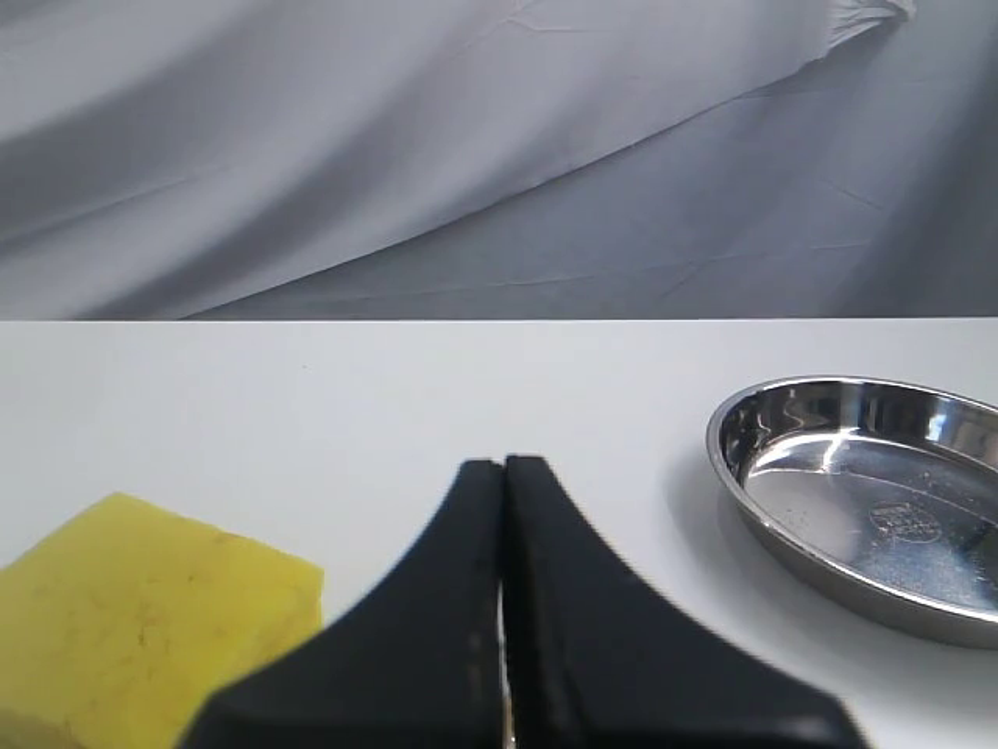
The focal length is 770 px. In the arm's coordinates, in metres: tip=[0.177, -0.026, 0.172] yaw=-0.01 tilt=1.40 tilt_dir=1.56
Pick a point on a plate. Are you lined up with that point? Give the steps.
Plate: at (875, 498)
Where the gripper would land, going straight down: below the picture
Offset right in the picture ~ 0.226 m
Offset up in the picture ~ 0.254 m
Picture right, in the arm's axes = (cos(yaw), sin(yaw)) = (cos(-0.01), sin(-0.01)) = (1.000, -0.010)
Picture up, in the arm's axes = (-sin(yaw), cos(yaw)) = (0.010, 1.000)
Move = offset right * picture right + offset up * picture up = 0.226 * (1.000, -0.010) + 0.254 * (0.010, 1.000) = (0.229, 0.252) m
New position = tip + move = (0.177, -0.026) + (0.229, 0.252) = (0.406, 0.226) m
Length of the move = sqrt(0.229**2 + 0.252**2) = 0.341 m
Lined up (within 0.02 m)? 0.341 >= 0.02, so no
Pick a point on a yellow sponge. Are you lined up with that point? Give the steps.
Yellow sponge: at (131, 626)
Where the gripper would land, going straight down: below the picture
Offset right in the picture ~ -0.127 m
Offset up in the picture ~ 0.103 m
Picture right, in the arm's axes = (cos(yaw), sin(yaw)) = (cos(-0.01), sin(-0.01)) = (1.000, -0.010)
Picture up, in the arm's axes = (-sin(yaw), cos(yaw)) = (0.010, 1.000)
Move = offset right * picture right + offset up * picture up = -0.127 * (1.000, -0.010) + 0.103 * (0.010, 1.000) = (-0.126, 0.104) m
New position = tip + move = (0.177, -0.026) + (-0.126, 0.104) = (0.051, 0.078) m
Length of the move = sqrt((-0.126)**2 + 0.104**2) = 0.163 m
Lined up (within 0.02 m)? 0.163 >= 0.02, so no
